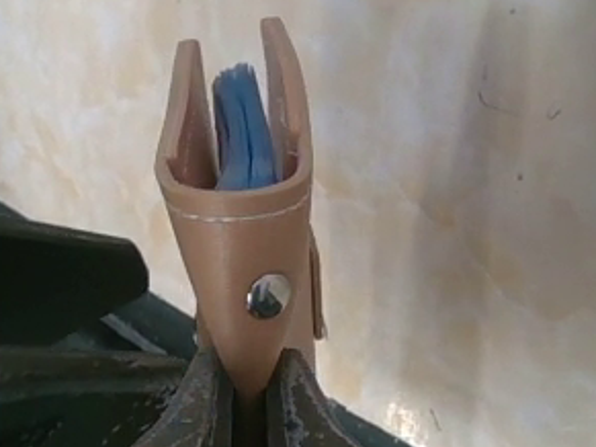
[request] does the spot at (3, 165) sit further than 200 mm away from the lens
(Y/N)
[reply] Y
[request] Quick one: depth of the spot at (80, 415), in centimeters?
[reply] 14.7 cm
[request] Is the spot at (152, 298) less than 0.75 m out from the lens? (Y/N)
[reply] Y
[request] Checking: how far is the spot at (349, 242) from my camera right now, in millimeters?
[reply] 236 mm
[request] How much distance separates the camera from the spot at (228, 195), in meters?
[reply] 0.112 m
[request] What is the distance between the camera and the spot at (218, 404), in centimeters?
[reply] 11.4 cm
